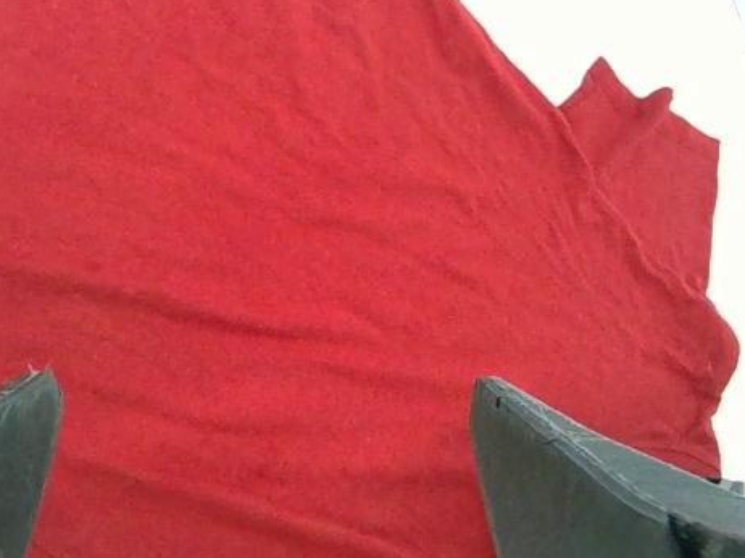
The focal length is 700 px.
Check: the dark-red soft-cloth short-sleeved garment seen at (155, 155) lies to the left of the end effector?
Yes.

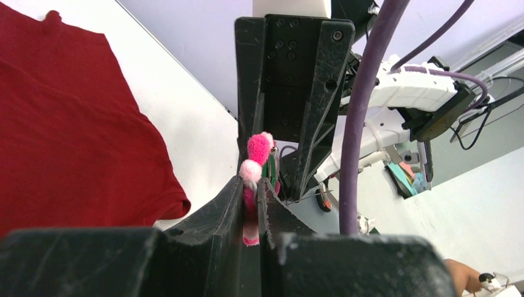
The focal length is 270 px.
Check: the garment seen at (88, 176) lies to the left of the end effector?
Yes.

